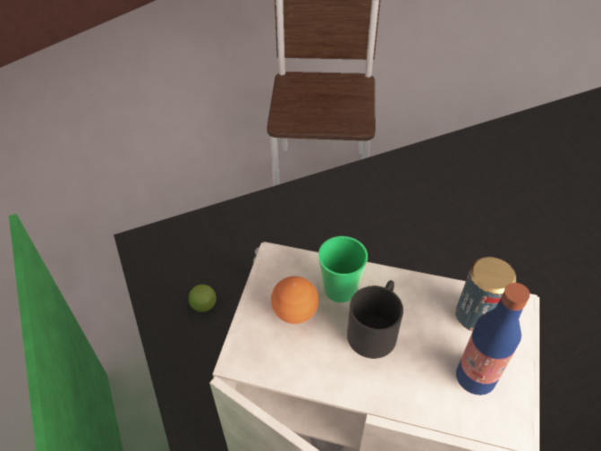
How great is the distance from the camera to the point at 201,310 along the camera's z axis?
1500 mm

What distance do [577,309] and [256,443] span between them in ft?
3.11

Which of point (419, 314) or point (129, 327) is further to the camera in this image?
point (129, 327)

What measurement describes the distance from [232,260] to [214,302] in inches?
6.46

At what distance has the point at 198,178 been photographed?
9.499 feet

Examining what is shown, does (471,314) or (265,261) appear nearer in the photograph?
(471,314)

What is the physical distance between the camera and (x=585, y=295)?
1559 millimetres

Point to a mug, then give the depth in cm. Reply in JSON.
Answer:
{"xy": [376, 315], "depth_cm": 99.3}

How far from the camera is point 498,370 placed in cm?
85.1

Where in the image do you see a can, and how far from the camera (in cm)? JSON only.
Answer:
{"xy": [483, 289], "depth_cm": 89.0}

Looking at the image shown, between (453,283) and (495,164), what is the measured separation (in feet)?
3.07

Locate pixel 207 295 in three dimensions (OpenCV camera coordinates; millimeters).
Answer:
(-233, 176, 1491)

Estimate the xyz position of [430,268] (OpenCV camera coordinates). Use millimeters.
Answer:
(345, 115, 1614)

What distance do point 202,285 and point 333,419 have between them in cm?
58.9

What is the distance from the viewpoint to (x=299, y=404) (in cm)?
105.4

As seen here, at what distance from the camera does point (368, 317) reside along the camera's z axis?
3.255ft

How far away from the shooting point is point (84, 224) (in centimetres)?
271.3

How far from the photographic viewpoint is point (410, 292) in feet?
3.37

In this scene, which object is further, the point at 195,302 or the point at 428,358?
the point at 195,302

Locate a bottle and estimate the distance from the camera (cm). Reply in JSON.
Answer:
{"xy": [493, 342], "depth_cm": 80.2}

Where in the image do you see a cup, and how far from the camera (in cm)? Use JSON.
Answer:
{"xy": [342, 261], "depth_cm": 102.0}
